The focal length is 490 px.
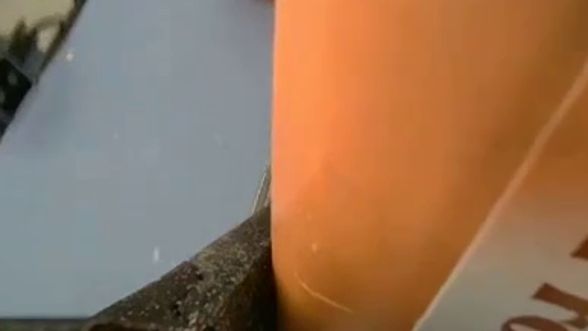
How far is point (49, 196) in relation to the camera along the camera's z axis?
399 mm

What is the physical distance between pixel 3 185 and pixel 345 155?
423 mm

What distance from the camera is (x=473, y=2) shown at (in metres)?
0.042

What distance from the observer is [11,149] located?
1.396 feet

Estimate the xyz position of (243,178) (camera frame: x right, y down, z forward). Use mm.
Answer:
(-37, 9, 381)

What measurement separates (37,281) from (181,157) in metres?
0.131

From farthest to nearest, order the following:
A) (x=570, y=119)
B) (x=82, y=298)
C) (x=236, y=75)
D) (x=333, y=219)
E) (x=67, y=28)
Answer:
(x=67, y=28)
(x=236, y=75)
(x=82, y=298)
(x=333, y=219)
(x=570, y=119)

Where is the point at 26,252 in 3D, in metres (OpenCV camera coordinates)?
(-0.193, 0.063, 0.380)

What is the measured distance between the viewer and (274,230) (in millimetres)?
78

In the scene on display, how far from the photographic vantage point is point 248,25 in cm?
45.3

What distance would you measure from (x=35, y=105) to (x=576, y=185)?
47.2 cm

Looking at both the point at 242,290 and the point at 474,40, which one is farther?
the point at 242,290

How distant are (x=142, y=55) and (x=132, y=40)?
0.074ft

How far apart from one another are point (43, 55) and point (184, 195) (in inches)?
8.06

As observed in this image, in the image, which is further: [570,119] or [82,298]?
[82,298]

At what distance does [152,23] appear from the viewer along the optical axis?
1.542ft

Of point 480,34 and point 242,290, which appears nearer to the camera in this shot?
point 480,34

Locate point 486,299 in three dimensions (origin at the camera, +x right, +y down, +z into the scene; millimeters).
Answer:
(24, 17, 60)

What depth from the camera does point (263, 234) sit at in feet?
0.280

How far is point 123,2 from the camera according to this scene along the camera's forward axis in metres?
0.488

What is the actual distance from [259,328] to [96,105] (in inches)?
15.64

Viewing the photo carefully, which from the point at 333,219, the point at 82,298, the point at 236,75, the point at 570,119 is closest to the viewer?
the point at 570,119

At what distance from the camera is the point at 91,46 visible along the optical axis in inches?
18.37
